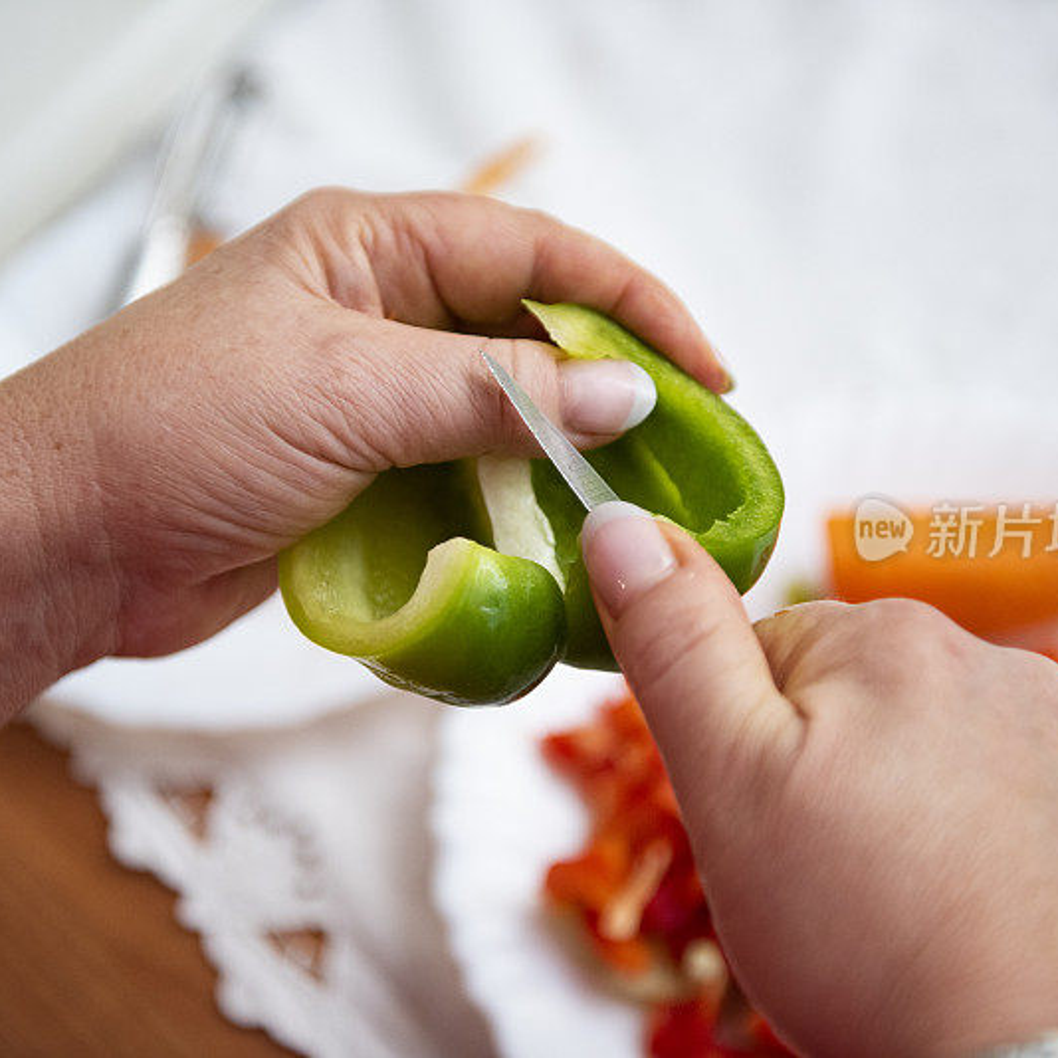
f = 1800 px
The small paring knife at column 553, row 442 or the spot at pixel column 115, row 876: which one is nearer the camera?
the small paring knife at column 553, row 442

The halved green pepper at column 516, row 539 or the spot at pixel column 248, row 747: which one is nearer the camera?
the halved green pepper at column 516, row 539

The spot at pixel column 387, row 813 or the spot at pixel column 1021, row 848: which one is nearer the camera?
the spot at pixel column 1021, row 848

